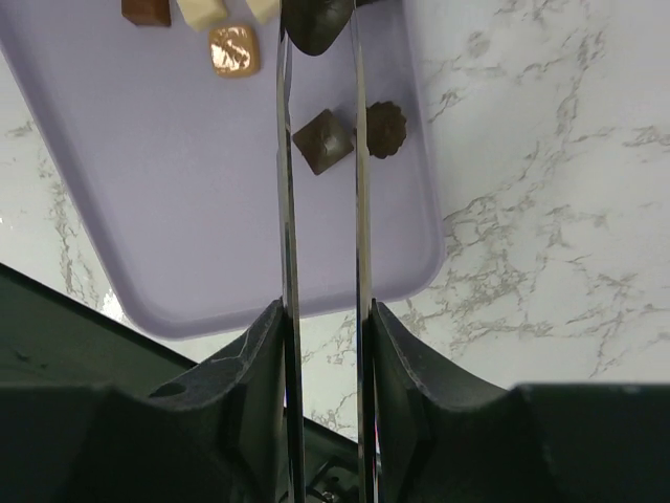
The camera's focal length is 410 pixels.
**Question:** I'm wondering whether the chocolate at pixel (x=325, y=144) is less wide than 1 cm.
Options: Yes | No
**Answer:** No

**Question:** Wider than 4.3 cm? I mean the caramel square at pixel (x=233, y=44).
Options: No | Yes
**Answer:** No

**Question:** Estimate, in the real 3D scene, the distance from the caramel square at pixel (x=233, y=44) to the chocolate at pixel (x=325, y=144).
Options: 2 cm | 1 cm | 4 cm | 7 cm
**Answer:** 7 cm

